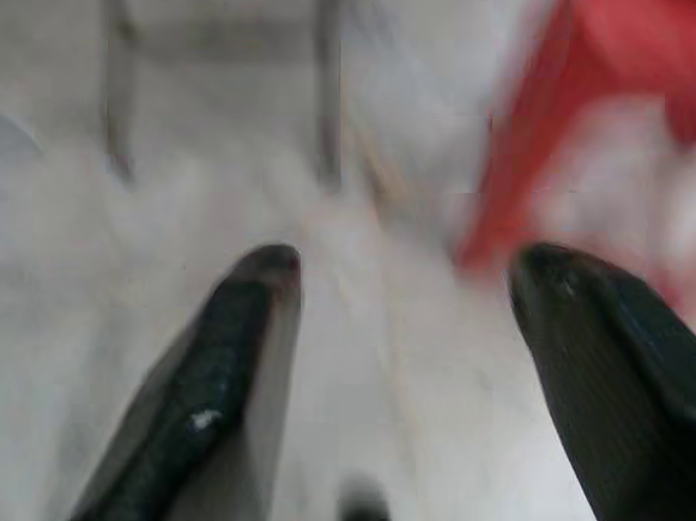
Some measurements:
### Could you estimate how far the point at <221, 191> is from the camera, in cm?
Roughly 87.0 cm

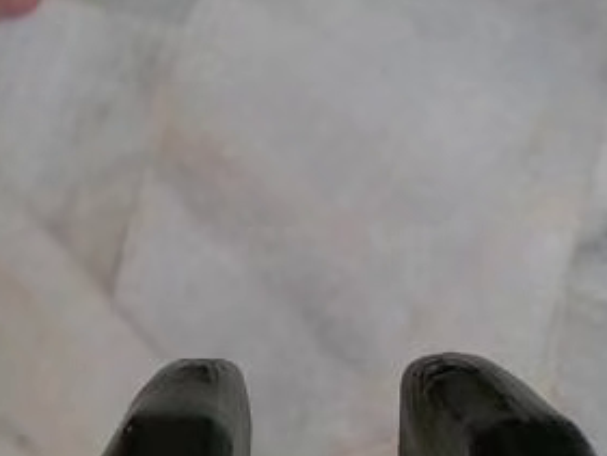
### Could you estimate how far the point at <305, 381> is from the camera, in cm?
Roughly 64.3 cm

